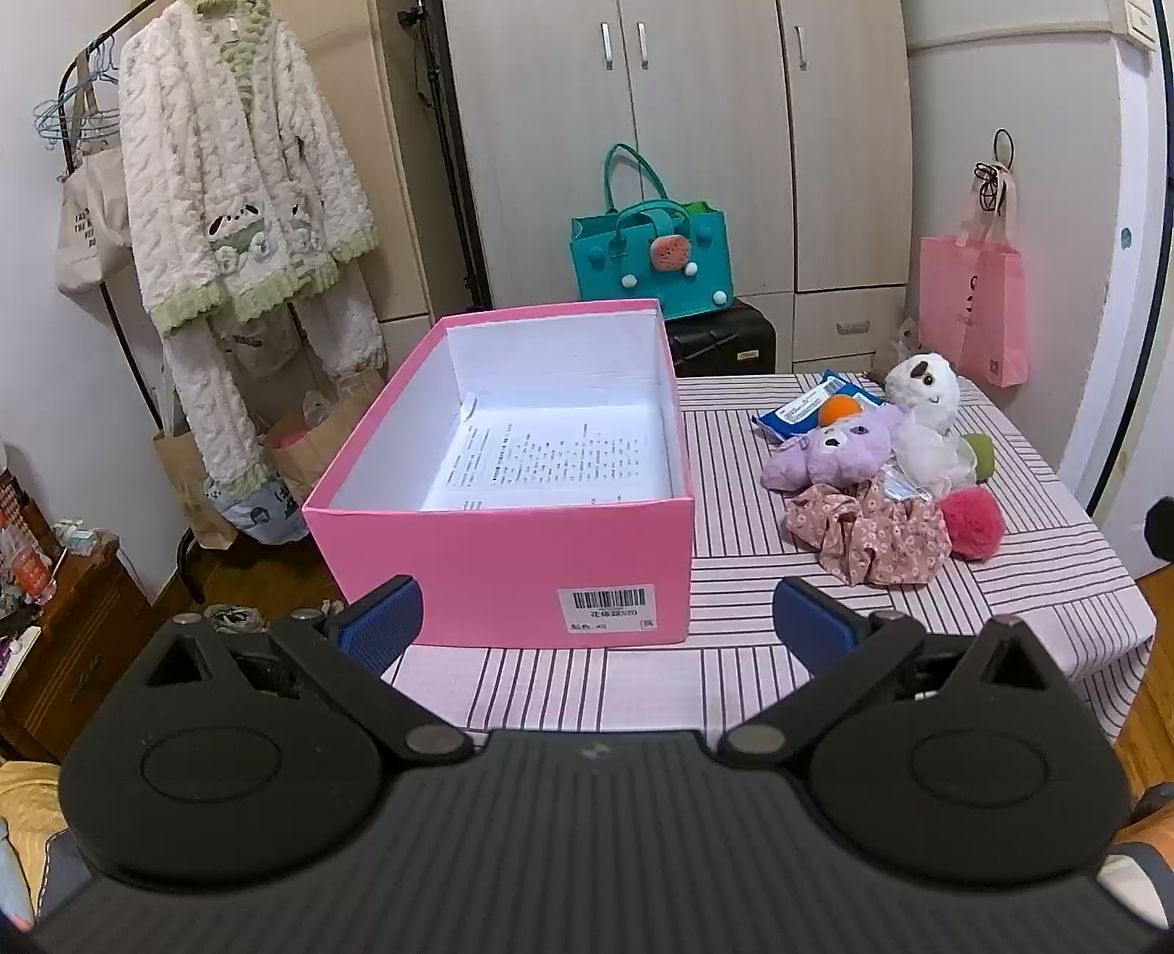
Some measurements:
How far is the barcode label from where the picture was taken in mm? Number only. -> 275
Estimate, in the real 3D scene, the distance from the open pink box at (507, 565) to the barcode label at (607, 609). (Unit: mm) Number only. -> 58
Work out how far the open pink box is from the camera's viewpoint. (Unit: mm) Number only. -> 259
